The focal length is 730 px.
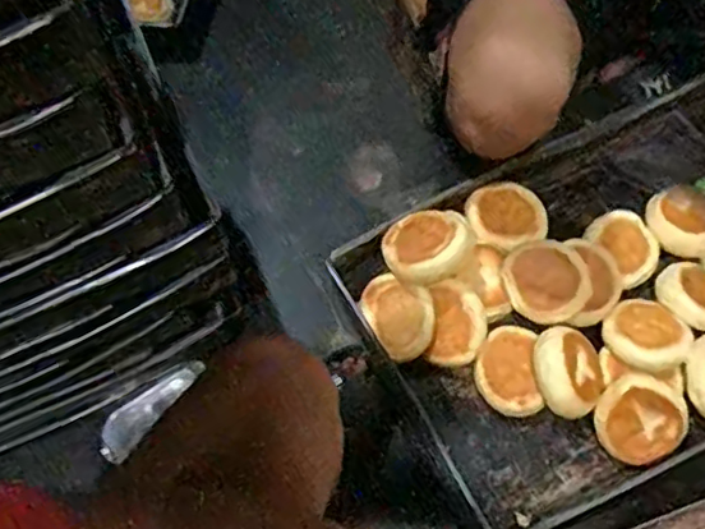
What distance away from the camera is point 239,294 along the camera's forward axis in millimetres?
785

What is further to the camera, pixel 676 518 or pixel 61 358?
pixel 61 358

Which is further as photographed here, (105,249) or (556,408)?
(556,408)

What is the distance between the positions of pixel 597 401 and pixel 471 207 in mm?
266

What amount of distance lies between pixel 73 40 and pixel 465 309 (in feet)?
1.653

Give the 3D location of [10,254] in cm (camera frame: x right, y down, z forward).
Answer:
(-26.8, -0.8, 57.3)

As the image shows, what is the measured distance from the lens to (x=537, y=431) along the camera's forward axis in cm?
80.4

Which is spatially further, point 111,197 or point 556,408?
point 556,408

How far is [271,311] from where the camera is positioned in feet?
2.717

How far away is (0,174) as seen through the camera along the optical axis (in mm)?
498

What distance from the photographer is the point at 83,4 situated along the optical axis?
1.344ft

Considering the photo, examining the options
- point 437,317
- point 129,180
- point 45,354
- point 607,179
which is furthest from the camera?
point 607,179

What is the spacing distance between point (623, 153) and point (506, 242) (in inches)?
8.85

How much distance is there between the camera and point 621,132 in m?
0.948

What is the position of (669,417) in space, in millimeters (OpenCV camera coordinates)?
(327, 157, 752)

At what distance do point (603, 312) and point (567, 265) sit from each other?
0.080m

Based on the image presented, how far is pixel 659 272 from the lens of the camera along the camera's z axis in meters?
0.869

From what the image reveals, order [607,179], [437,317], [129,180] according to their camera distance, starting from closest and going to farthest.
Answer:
[129,180] → [437,317] → [607,179]

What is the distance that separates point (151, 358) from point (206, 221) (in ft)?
0.774

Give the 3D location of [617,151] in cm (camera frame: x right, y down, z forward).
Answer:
(34.6, -14.7, 95.2)

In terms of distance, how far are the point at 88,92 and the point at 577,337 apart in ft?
1.837

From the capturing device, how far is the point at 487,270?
2.781 feet

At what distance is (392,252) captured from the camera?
82.4cm
